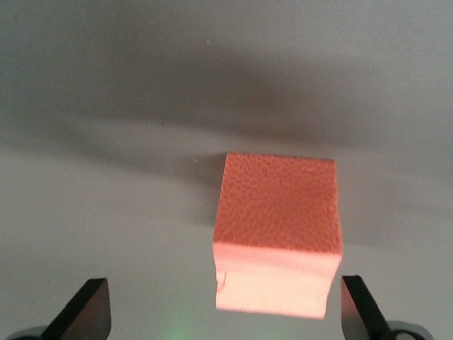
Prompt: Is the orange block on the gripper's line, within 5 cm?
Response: yes

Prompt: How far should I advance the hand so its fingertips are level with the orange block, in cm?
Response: around 1.7 cm

